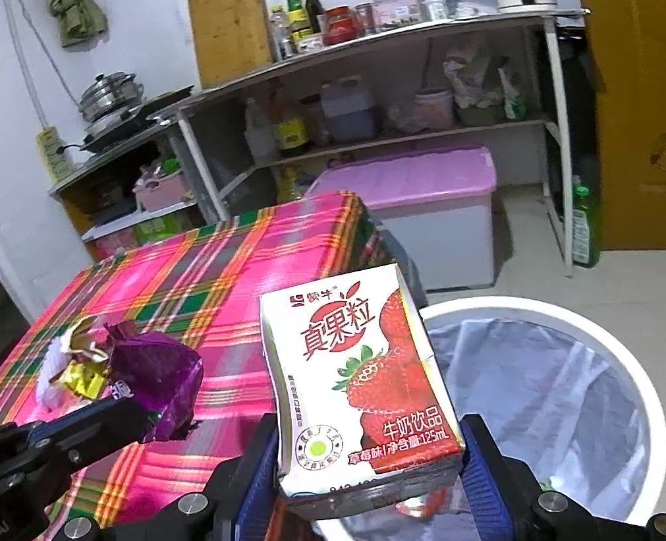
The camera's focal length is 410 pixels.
In this picture, how far from the camera is the surface at (510, 221)? Use m. The z-distance from the camera to the surface at (510, 221) is 1.343 metres.
Work out how far the surface at (90, 169) is from the camera's viewpoint. Use m. The photo places the surface at (90, 169) at a depth of 1.235 metres.
Let me know the depth of the surface at (197, 122). Use m. By my estimate, the surface at (197, 122) is 1.151 metres from the camera.
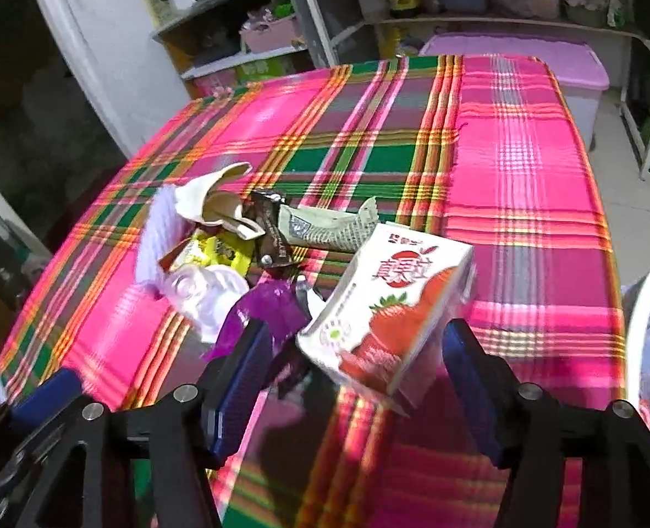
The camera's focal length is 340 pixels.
In this picture, how far from the camera is the surface at (183, 323)? Use m. The z-distance from the camera to the surface at (183, 323) is 0.213 metres.
Work out how far the surface at (269, 440) is from the camera's viewpoint. Use m. The photo places the surface at (269, 440) at a depth of 0.147 metres.
Let me know the depth of the surface at (105, 83). Use m. By my estimate, the surface at (105, 83) is 0.972 metres from the camera.
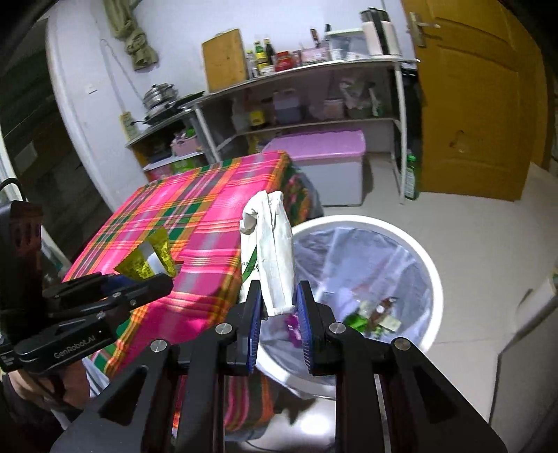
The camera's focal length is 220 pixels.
In this picture, how far from the camera is the surface at (397, 274)? Use m. The z-distance from the camera to the surface at (397, 274) is 0.273 metres.
Work out how far the surface at (196, 181) is from the camera's viewpoint. Use m. The photo places the surface at (196, 181) at a depth of 0.519 metres.
Let me know the depth of the surface at (386, 254). Use m. By my estimate, the surface at (386, 254) is 0.284 metres from the camera.
